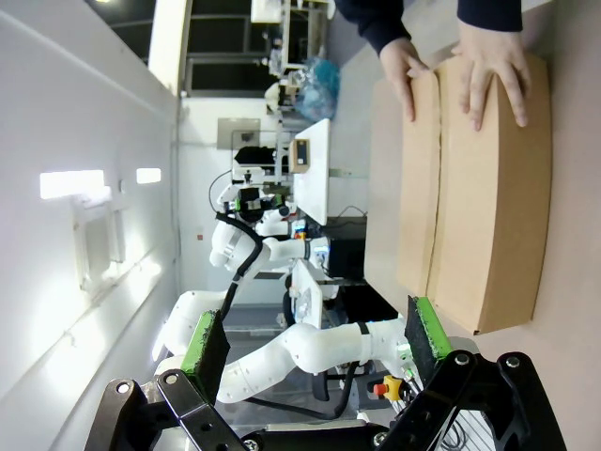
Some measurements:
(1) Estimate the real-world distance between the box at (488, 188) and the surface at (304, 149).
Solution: around 2.04 m
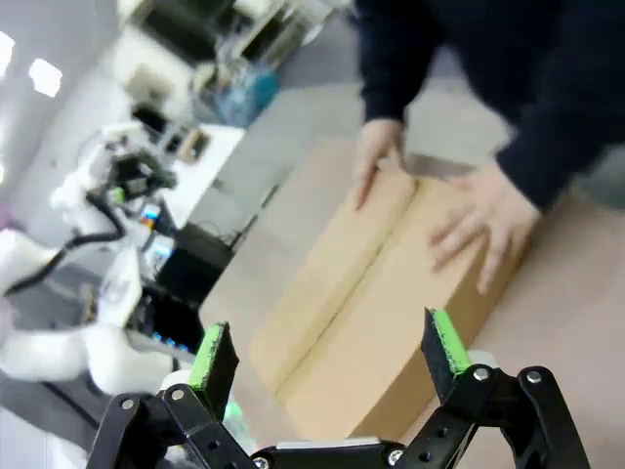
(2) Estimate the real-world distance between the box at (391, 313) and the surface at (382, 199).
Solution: around 0.17 m
